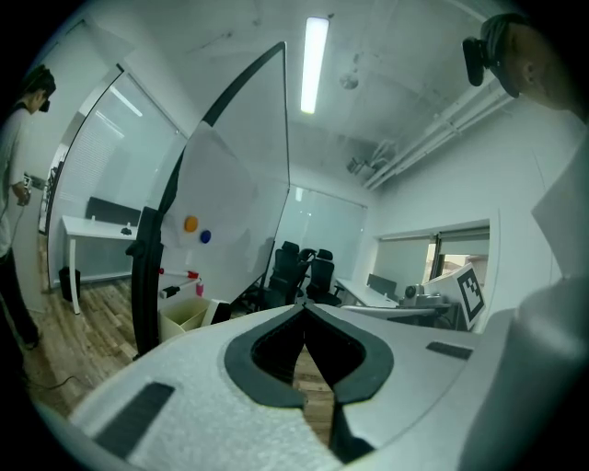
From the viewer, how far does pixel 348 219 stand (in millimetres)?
2803

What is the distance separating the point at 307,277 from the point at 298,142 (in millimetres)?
2878

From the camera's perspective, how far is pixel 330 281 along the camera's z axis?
100.28 inches

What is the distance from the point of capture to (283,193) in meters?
1.19

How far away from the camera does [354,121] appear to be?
2.04 meters

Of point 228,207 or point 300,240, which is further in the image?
point 300,240

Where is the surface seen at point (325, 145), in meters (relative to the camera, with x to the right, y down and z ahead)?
(0.609, -2.020, 2.785)

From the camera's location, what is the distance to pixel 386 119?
5.559ft

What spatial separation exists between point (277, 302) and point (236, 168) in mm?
1506

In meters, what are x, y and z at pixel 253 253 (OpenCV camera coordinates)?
(-0.245, 0.100, 0.738)

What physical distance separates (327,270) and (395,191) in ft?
6.88

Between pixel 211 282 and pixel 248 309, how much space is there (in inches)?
78.97

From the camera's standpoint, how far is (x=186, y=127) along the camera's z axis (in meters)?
1.57

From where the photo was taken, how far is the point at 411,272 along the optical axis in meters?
1.66

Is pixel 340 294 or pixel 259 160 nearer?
pixel 259 160

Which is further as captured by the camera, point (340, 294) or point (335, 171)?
point (335, 171)

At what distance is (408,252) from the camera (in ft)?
6.05

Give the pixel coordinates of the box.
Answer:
(189, 316)
